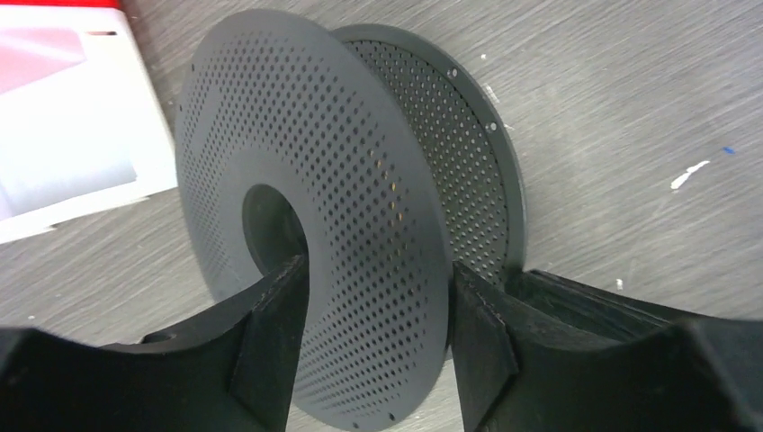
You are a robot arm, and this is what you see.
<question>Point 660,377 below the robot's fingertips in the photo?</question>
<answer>Yes.</answer>
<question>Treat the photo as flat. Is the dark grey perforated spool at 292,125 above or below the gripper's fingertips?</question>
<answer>In the photo, the dark grey perforated spool at 292,125 is above the gripper's fingertips.</answer>
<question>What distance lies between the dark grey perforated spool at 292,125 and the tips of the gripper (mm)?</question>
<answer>Something like 60 mm.</answer>
